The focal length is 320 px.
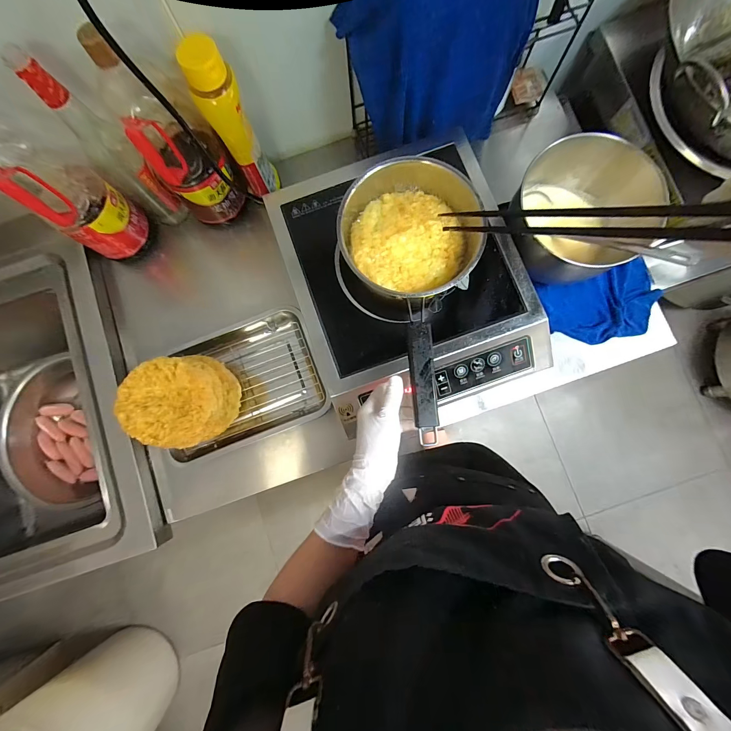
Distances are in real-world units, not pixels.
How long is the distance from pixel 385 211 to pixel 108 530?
2.284ft

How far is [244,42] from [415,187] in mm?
338

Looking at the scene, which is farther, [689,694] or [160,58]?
[160,58]

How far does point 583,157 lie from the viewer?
1.549 ft

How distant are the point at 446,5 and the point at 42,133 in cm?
59.8

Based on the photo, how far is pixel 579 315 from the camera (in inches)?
23.12

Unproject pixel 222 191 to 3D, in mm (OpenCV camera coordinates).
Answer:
(-247, -300, 556)

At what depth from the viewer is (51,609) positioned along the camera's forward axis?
1.191 m

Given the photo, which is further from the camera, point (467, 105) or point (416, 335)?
point (467, 105)

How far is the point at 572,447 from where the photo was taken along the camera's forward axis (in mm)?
1287

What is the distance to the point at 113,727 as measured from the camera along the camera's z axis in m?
0.985

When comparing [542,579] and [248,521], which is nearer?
[542,579]

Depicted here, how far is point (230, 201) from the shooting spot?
1.916 ft

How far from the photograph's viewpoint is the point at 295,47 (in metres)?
0.507

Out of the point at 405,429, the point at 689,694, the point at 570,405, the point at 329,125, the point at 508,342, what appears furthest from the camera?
the point at 570,405

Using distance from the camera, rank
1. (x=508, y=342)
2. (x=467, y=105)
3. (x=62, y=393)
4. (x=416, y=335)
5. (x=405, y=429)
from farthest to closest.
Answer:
(x=62, y=393), (x=467, y=105), (x=508, y=342), (x=405, y=429), (x=416, y=335)

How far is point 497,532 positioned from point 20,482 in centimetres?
110.9

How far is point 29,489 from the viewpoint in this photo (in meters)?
0.821

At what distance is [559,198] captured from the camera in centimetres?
58.0

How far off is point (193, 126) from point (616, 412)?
1.558 m

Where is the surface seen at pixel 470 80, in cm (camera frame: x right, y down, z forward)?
(16.6, -45.2, 51.1)

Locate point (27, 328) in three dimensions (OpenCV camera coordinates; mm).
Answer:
(-943, -104, 898)

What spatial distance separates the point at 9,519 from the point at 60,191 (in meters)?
0.842
